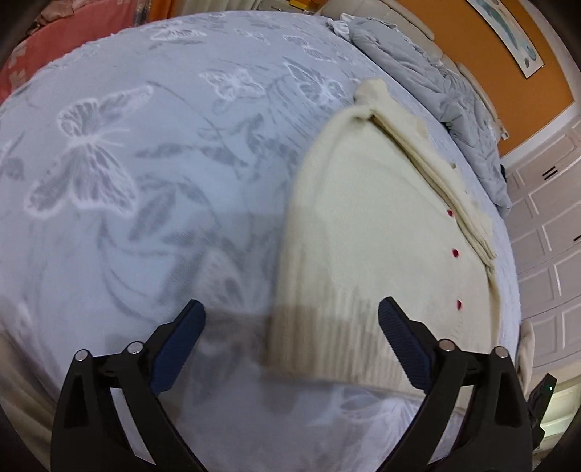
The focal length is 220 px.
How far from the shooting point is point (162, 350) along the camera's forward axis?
0.209 feet

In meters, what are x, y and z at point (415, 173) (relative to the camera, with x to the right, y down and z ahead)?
(0.177, -0.089, 0.271)

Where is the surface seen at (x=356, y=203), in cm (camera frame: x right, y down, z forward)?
(5.2, -2.6, 17.1)

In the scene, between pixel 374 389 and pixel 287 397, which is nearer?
pixel 287 397

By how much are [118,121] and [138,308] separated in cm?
13.4

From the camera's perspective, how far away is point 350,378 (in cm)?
11.9

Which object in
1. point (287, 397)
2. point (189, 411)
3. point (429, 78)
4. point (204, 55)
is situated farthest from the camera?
point (429, 78)

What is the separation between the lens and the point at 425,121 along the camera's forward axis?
1.906ft

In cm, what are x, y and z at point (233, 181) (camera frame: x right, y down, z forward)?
(-3.7, -3.6, 14.0)

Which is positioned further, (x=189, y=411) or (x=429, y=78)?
(x=429, y=78)

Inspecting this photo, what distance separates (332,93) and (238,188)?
0.789 feet

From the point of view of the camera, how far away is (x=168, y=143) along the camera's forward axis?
0.128m

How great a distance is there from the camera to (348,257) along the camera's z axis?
0.487 feet

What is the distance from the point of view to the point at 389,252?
17.1cm

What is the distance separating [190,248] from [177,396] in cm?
8.0

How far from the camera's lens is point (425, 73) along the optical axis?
80.4cm

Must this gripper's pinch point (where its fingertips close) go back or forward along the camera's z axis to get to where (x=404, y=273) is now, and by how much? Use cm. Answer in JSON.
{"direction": "forward", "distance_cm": 4.1}

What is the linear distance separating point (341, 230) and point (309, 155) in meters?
0.060

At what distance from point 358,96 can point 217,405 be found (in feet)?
1.281

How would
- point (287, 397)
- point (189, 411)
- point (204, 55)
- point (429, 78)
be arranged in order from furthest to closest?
point (429, 78)
point (204, 55)
point (287, 397)
point (189, 411)

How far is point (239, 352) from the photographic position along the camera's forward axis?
0.343 feet

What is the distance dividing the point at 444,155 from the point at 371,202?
1.739 ft

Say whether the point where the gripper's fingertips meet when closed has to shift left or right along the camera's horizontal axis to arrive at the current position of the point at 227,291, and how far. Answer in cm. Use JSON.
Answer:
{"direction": "left", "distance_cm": 3.3}

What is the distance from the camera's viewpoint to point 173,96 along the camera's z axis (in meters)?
0.143

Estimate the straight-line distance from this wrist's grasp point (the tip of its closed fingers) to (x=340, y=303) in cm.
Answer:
3.3

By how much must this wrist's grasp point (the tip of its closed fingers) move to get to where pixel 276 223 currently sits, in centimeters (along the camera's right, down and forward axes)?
(-0.8, -4.3, 1.4)

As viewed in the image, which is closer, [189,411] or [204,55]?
[189,411]
